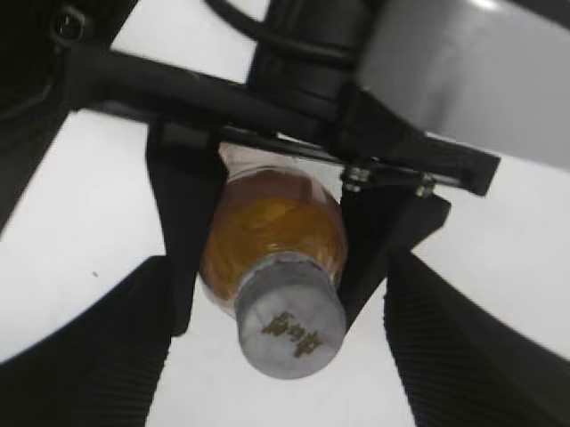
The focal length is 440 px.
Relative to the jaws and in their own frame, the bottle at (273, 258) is 3mm to the left, 1mm up and 15mm forward.
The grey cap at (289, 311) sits 6mm from the gripper's fingertips.
